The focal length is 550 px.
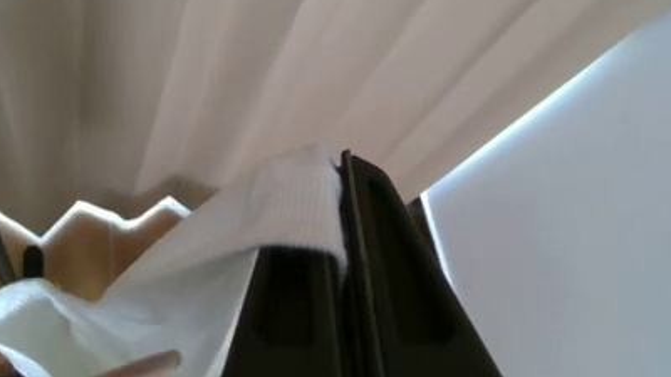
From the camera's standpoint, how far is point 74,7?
72.6 cm

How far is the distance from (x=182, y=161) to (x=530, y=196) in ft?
2.506

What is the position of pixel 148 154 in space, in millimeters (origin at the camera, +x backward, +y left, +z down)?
(-1039, 362, -65)

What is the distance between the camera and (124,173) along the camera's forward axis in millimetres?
1118

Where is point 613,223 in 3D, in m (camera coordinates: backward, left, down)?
(-1.068, -0.518, 0.066)

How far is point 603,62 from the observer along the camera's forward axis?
107.5 centimetres

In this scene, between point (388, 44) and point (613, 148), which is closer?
point (388, 44)

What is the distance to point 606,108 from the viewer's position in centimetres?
107.1

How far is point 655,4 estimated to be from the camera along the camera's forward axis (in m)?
0.943

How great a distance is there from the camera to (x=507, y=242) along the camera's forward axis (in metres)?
1.301

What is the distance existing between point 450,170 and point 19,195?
1008mm

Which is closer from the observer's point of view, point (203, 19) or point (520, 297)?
point (203, 19)

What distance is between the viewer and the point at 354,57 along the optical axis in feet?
2.969

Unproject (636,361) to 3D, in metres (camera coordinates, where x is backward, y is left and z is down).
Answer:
(-1.033, -0.546, 0.315)

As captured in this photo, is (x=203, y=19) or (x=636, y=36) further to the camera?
(x=636, y=36)

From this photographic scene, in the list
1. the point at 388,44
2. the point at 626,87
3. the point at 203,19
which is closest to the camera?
the point at 203,19

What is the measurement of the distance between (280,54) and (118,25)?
240 mm

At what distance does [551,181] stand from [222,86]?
714mm

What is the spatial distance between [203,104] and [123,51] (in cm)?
19.2

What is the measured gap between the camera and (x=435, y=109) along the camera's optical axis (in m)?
1.130

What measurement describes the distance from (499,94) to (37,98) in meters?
0.850

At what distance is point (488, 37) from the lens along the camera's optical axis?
36.87 inches

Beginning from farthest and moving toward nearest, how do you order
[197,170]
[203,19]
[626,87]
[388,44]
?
[197,170], [626,87], [388,44], [203,19]
